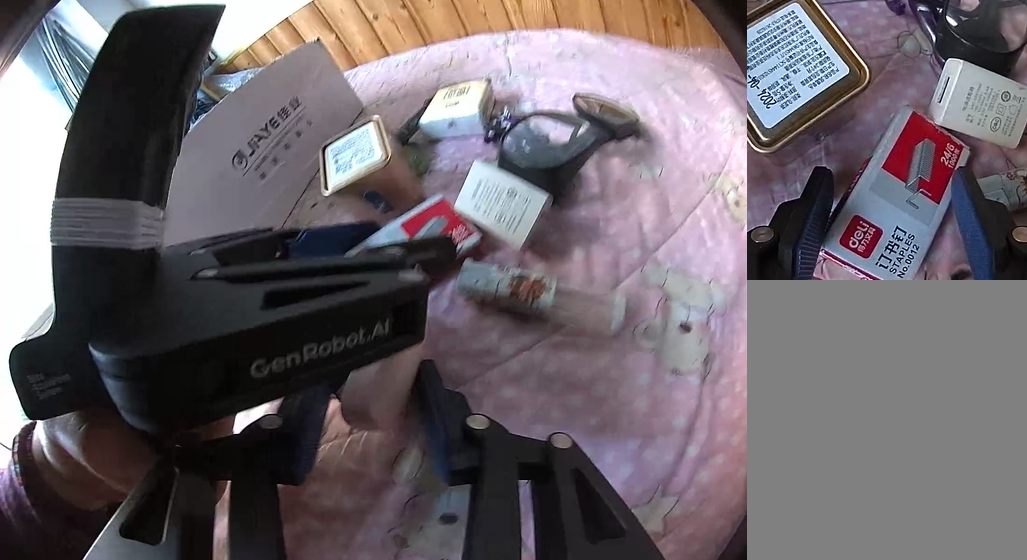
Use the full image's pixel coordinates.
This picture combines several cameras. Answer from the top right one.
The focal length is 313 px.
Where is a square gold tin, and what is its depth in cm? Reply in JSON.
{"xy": [785, 68], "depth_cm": 9.8}
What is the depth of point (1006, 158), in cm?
14.7
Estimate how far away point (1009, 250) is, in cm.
7.2
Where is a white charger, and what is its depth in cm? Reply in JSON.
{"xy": [983, 108], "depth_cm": 13.5}
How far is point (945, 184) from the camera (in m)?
0.125
